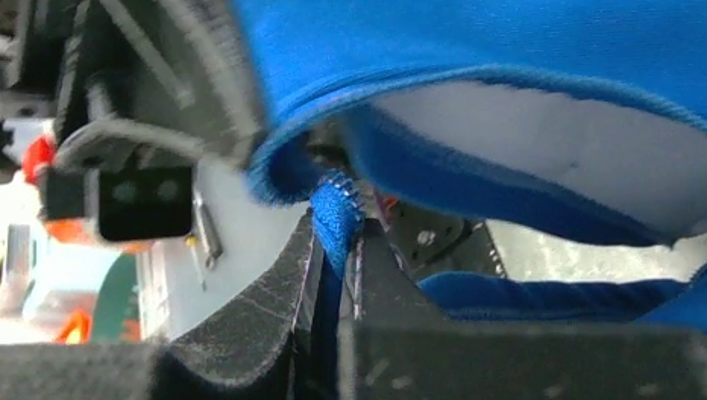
Q: Camera distance of the point at [35, 368] in cm? Just the number.
A: 3.4
Q: Camera distance of the point at [160, 326] in cm? Just the number.
A: 90.0
Q: Camera distance of the point at [21, 278] in cm? Just the number.
A: 250.5
Q: Camera distance of the point at [393, 238] in cm? Just the number.
A: 55.7
